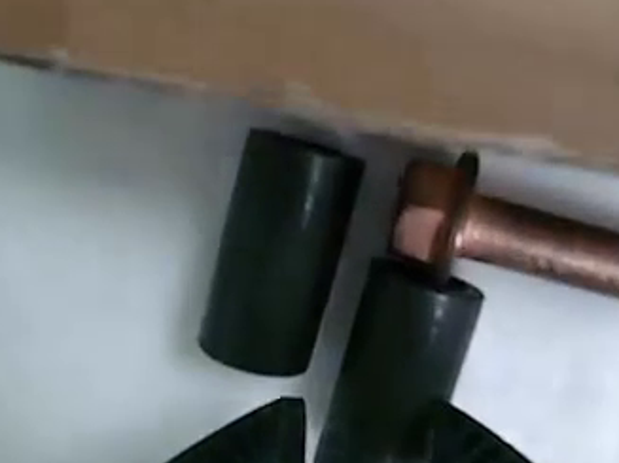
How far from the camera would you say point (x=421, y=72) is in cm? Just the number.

12.5

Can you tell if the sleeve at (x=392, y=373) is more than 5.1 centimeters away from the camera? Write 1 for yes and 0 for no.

1

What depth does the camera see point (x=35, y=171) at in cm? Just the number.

14.2

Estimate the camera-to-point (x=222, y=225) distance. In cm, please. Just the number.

13.7

